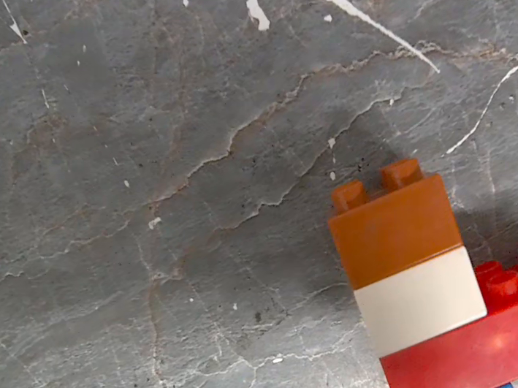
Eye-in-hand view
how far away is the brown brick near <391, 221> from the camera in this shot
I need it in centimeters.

12.7 cm

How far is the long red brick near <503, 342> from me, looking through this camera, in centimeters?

13.1 cm

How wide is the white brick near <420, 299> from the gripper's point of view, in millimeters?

18 mm

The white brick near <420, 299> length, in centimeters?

3.1 cm

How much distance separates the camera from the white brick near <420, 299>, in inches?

5.1 in

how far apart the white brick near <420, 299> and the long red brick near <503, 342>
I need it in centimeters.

2.5 cm

